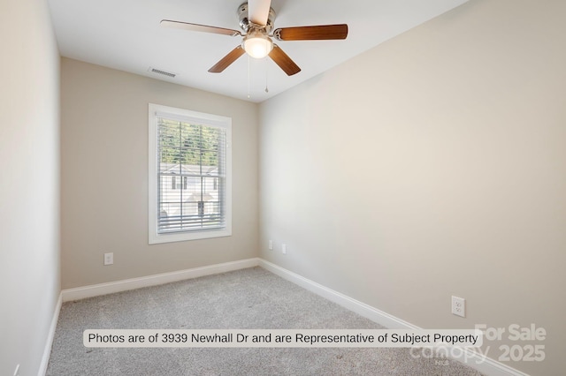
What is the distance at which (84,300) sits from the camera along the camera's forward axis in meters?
2.78

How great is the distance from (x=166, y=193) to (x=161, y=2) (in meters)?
2.15

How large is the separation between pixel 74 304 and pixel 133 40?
8.72 feet

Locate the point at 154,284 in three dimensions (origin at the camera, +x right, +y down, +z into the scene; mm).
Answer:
(-1577, 1187, 3246)

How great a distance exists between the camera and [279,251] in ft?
12.1

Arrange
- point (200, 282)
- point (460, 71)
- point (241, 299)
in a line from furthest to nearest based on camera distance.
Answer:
point (200, 282) > point (241, 299) > point (460, 71)

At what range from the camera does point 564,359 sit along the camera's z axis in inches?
58.2

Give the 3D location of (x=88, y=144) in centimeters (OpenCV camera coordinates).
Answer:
(-210, -47, 287)

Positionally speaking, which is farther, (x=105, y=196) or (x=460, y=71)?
(x=105, y=196)

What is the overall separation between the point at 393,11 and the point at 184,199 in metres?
3.06

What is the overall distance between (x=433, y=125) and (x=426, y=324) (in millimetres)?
1558

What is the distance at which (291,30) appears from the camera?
184cm

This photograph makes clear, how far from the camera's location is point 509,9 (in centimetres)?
167

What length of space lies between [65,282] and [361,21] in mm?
3750

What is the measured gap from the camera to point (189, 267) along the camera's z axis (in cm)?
354

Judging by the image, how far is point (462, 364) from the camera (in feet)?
6.04

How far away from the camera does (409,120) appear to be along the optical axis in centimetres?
222

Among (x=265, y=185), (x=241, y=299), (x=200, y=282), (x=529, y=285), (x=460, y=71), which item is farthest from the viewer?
(x=265, y=185)

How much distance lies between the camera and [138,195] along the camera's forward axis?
10.4 feet

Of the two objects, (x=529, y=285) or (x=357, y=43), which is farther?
(x=357, y=43)

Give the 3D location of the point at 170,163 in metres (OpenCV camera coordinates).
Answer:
(-1.46, -0.32, 3.43)

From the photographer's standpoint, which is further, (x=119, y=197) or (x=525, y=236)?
(x=119, y=197)

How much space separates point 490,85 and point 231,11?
6.29ft
